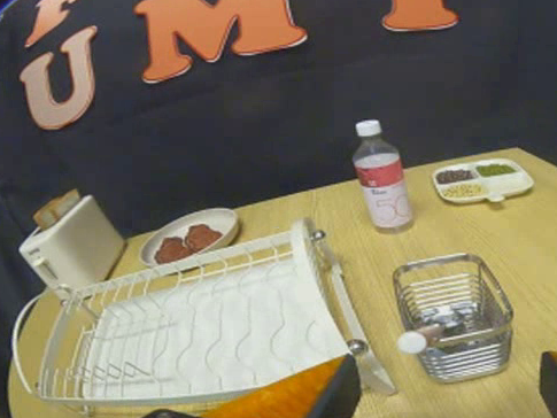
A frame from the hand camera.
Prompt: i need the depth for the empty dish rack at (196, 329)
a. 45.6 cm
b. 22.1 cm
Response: a. 45.6 cm

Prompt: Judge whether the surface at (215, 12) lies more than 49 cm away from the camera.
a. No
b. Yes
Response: b. Yes

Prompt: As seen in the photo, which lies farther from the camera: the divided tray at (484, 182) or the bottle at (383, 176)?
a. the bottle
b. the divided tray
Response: b. the divided tray

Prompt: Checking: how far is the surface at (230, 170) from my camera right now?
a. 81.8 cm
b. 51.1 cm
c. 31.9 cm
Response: a. 81.8 cm

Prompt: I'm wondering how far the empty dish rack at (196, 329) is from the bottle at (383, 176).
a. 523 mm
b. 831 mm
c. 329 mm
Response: c. 329 mm

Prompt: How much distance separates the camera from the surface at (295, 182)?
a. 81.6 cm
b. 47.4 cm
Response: a. 81.6 cm

